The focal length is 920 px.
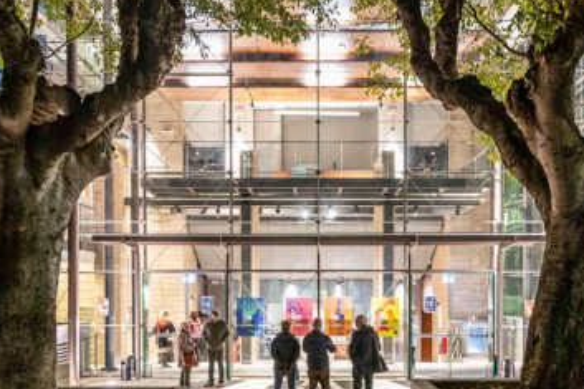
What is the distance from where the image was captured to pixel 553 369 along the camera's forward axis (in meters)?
8.99

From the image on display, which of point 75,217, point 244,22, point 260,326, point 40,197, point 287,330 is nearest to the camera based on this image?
point 40,197

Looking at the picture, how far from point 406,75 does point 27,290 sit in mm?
6975

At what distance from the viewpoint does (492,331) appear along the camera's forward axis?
2330 cm

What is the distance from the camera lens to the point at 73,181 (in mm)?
9294

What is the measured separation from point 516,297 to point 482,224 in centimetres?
230

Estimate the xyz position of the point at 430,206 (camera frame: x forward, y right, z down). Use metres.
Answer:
(24.96, 3.78, 0.31)

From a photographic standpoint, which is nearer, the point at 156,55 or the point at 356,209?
the point at 156,55

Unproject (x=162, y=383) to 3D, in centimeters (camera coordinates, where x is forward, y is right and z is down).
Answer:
(2168, -298, 434)

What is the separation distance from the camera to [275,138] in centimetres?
2647

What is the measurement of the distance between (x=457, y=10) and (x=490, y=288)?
14.0 m

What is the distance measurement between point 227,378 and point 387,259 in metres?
5.61

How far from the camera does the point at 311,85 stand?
994 inches

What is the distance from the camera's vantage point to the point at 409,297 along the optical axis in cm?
2089

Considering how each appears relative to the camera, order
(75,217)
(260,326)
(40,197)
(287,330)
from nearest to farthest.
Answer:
(40,197), (287,330), (75,217), (260,326)

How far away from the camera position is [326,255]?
2661 centimetres

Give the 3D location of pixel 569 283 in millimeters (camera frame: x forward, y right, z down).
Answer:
(8956, 2707, 868)

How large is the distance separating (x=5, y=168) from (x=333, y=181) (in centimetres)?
1511

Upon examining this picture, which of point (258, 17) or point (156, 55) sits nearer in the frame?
point (156, 55)

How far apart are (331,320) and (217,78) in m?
7.33

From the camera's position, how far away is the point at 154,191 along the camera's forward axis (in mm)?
24044

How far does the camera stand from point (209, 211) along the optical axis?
86.1ft

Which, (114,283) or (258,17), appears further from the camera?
(114,283)
